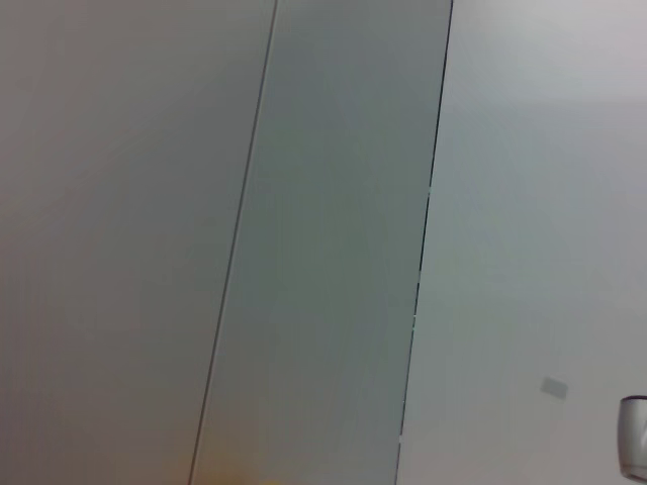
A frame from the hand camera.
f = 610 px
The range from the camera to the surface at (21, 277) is 0.426 m.
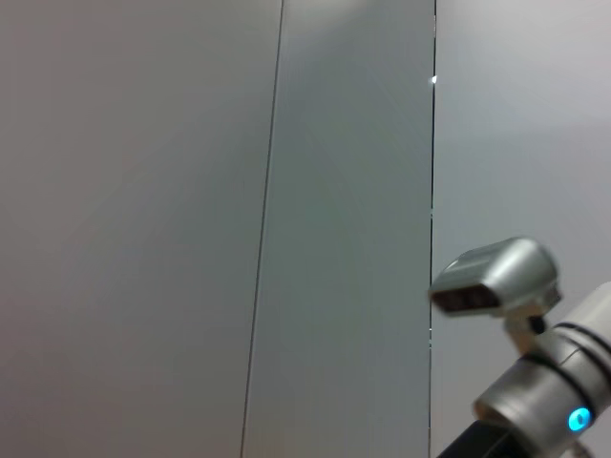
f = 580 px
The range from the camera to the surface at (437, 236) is 0.983 m.
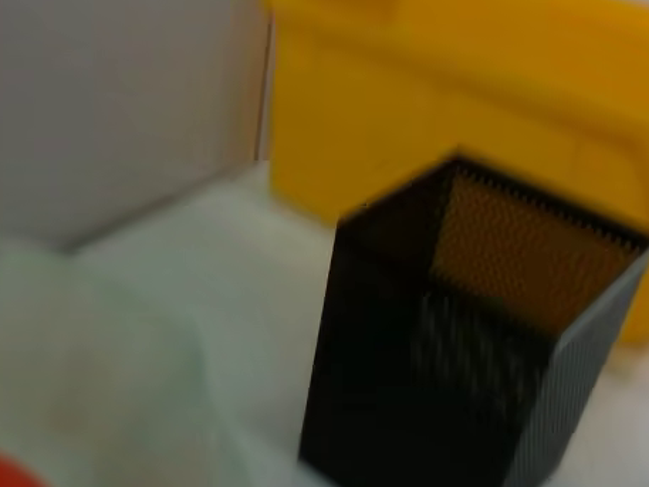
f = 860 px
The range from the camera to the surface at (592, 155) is 0.345 m.
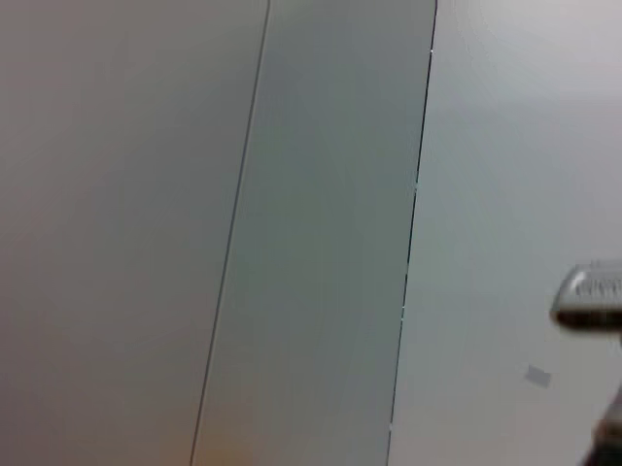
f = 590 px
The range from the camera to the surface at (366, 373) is 0.845 m.
